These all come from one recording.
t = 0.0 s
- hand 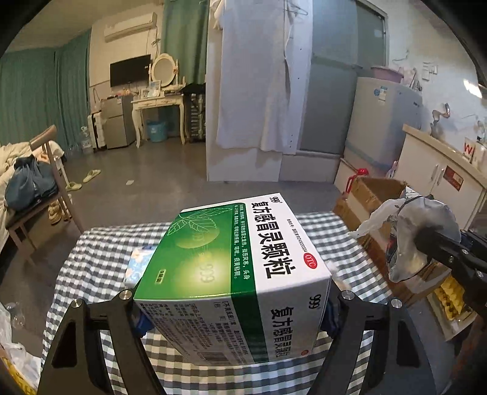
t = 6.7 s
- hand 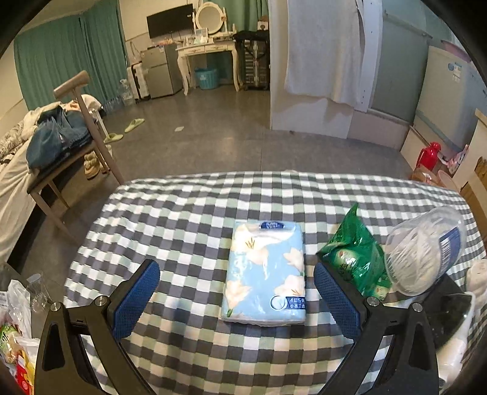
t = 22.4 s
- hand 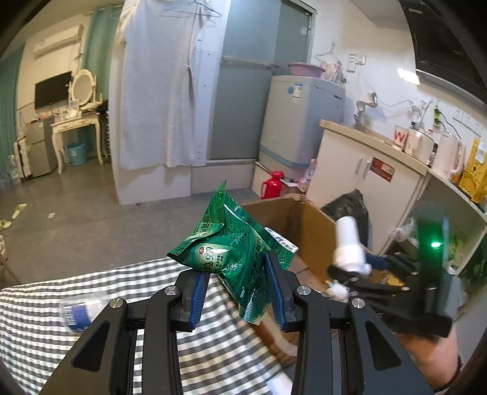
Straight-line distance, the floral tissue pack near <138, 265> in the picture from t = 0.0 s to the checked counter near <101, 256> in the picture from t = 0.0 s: 0.10 metres.
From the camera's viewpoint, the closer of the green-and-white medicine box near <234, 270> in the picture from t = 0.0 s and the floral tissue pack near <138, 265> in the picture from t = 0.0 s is the green-and-white medicine box.
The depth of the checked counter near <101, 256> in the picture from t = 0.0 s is 0.27 metres.
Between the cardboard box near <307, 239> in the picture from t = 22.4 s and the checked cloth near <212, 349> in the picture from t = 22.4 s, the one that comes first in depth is the checked cloth.
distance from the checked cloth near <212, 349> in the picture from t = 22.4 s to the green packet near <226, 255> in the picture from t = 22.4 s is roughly 0.22 metres
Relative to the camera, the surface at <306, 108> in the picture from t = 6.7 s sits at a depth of 1.08 metres.
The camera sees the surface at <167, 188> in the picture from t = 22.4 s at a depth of 1.41 metres.
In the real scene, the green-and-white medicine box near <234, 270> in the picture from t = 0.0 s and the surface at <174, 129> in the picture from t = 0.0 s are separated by 2.98 metres, point to point.
